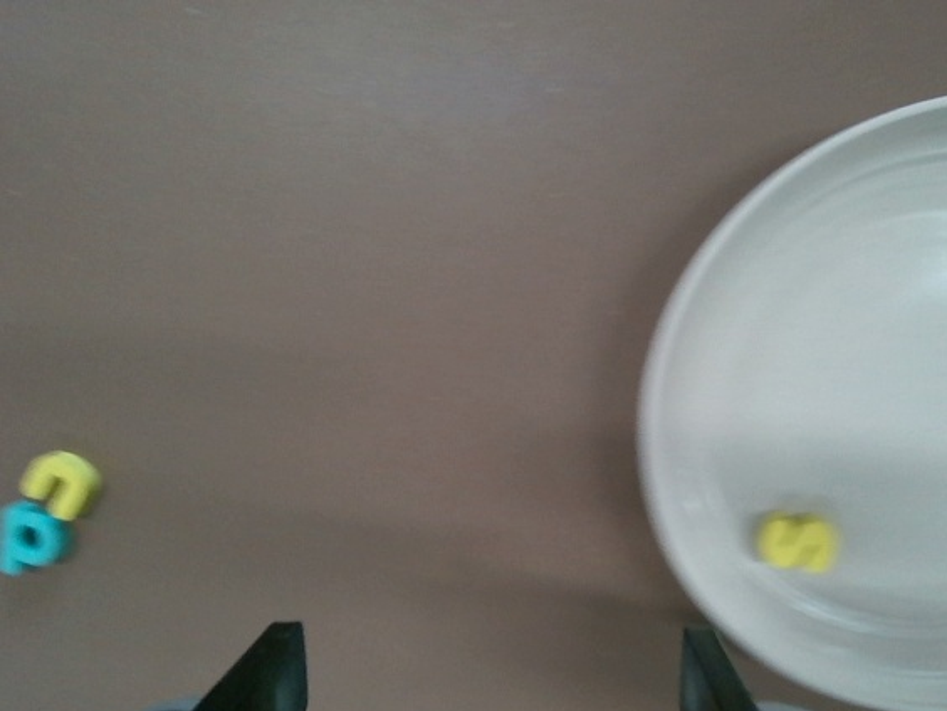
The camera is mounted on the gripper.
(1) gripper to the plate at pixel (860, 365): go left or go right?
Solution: Pretty sure it's right.
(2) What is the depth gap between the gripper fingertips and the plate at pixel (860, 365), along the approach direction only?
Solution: Estimated 63mm.
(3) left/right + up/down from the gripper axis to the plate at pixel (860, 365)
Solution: Move the gripper 120mm to the right and 66mm up.
